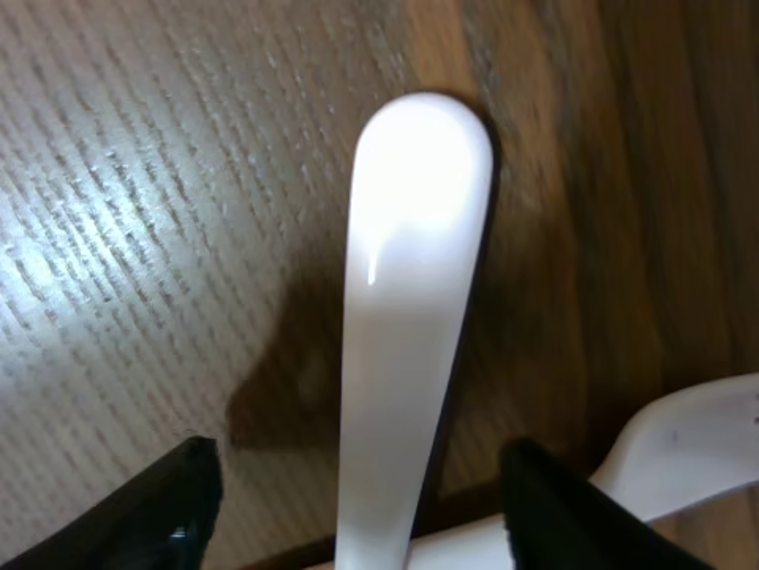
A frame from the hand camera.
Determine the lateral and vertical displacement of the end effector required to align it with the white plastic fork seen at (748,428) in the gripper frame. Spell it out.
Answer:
Three inches right; zero inches up.
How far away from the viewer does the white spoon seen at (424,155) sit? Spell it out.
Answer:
Three inches.
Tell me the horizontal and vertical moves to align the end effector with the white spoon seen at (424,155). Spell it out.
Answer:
One inch right; two inches up.
